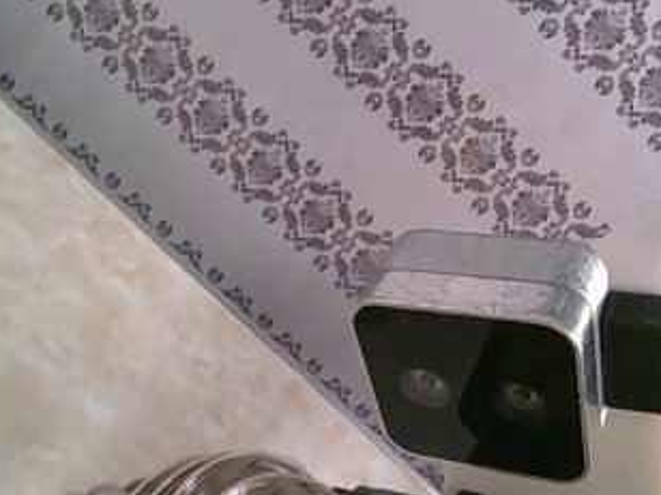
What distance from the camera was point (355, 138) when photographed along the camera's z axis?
0.694m

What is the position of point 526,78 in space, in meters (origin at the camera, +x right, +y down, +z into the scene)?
(0.151, -0.129, 0.647)

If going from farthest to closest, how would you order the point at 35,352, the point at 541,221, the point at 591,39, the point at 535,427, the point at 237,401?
the point at 541,221, the point at 591,39, the point at 237,401, the point at 35,352, the point at 535,427

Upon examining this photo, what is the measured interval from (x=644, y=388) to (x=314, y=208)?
579mm

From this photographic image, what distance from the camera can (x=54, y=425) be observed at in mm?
460

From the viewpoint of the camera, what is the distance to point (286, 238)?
73.2 cm

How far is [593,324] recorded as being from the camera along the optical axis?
139 millimetres

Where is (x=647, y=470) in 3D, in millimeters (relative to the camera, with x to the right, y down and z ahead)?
(64, 45, 162)

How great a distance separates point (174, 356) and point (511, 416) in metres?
0.445

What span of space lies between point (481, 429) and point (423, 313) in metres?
0.031

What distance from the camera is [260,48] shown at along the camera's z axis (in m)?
0.694

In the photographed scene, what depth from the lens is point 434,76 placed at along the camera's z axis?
665 millimetres

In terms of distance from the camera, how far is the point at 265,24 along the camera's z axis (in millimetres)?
689

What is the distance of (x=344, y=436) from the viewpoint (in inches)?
25.30

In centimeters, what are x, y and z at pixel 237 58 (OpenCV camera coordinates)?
(-7.3, -15.1, 70.2)

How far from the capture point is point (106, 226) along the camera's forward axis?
2.074 ft

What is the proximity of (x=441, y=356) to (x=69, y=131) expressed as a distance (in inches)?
26.03

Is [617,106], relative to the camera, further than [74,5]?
No

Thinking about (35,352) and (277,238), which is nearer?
(35,352)

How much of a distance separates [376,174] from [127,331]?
0.246 m

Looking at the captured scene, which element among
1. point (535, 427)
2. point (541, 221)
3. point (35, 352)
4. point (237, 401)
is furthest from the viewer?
point (541, 221)

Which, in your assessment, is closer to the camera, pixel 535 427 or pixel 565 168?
pixel 535 427

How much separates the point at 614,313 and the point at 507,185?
21.36 inches
